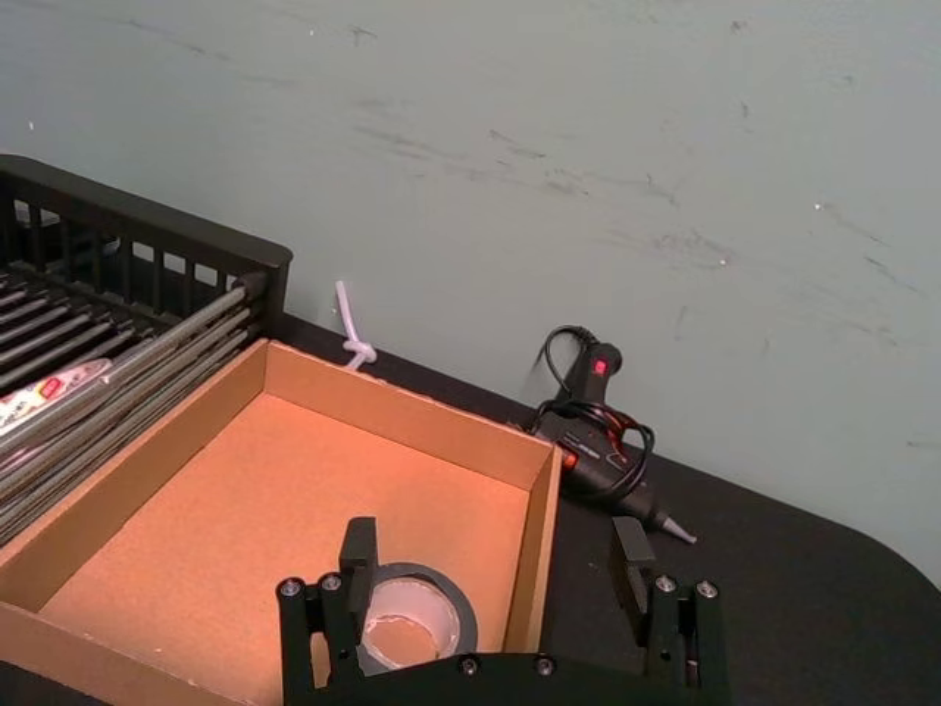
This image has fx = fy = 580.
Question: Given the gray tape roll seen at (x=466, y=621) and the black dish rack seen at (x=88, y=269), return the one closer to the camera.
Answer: gray tape roll

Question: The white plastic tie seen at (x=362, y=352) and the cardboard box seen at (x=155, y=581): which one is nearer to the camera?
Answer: cardboard box

